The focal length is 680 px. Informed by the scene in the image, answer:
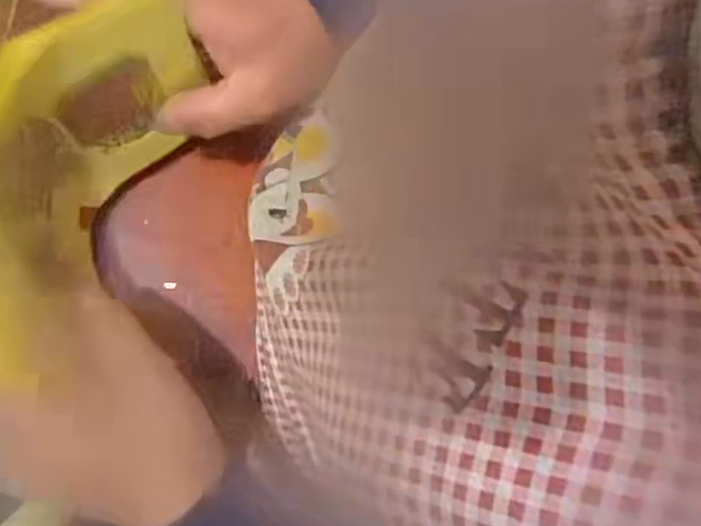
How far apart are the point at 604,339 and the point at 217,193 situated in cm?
26.7

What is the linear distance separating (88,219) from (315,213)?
0.513 feet

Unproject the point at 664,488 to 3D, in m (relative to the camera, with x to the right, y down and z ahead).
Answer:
(0.055, 0.039, 0.149)

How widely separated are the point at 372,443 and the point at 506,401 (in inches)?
1.67

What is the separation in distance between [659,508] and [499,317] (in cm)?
4.8

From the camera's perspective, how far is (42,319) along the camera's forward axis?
25.5 centimetres

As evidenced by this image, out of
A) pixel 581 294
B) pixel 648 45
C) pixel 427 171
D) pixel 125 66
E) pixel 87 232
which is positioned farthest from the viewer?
pixel 87 232

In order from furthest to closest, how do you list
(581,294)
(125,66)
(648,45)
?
(125,66) → (581,294) → (648,45)

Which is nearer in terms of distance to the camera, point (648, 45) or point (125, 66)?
point (648, 45)

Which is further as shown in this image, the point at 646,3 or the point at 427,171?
the point at 427,171

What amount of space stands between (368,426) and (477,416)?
3.7cm

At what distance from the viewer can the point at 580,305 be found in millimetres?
173

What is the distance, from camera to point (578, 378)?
0.166m

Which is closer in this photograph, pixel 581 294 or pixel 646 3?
pixel 646 3

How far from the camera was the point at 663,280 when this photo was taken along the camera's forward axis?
168mm

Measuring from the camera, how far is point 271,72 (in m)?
0.303

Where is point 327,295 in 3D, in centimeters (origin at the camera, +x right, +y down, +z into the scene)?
(-0.9, 1.0, 22.7)

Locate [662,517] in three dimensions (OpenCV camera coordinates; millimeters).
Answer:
(53, 44, 147)

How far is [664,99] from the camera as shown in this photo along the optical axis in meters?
0.131

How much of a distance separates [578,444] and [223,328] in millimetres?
255

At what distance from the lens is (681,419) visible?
0.153m

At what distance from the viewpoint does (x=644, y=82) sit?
0.437 feet

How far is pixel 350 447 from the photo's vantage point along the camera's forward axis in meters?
0.208
